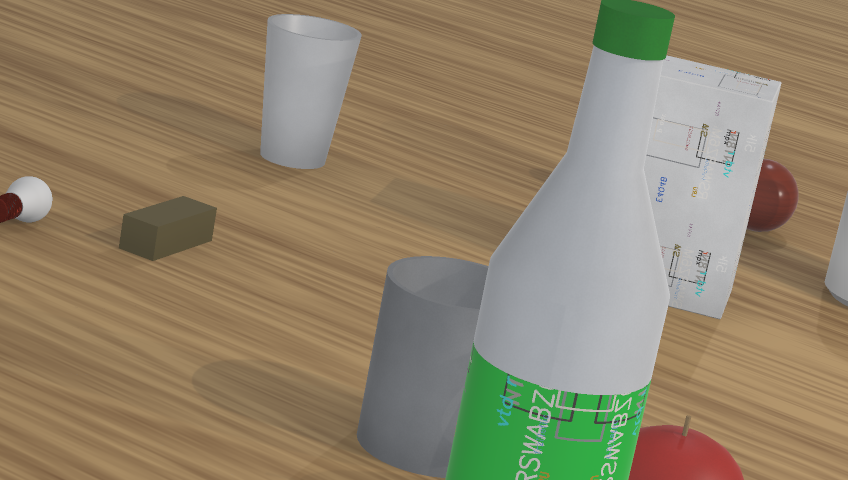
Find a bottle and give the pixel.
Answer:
(576,287)

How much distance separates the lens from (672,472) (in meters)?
1.02

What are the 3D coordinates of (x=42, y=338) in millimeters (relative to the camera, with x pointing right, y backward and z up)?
(-215, -1202, -56)

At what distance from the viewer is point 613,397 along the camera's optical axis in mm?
864

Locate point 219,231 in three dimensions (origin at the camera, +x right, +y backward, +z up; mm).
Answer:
(-137, -1432, 6)

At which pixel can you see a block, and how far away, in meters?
(167, 228), 1.357 meters

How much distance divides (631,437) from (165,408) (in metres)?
0.34

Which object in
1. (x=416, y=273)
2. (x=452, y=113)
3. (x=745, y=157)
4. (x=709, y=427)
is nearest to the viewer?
(x=416, y=273)

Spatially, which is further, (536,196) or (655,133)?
(655,133)

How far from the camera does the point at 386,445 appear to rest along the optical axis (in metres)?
1.12

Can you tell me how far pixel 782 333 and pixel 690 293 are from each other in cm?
6.8

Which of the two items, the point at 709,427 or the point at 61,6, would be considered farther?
the point at 61,6

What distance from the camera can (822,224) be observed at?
1.72 metres

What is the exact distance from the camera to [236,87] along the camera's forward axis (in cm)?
179.0

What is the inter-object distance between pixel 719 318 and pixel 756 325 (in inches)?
1.03

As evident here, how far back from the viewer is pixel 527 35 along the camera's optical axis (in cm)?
219.0

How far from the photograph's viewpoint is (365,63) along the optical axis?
1951 millimetres

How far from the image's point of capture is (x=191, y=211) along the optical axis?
138.7 cm

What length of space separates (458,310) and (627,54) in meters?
0.28
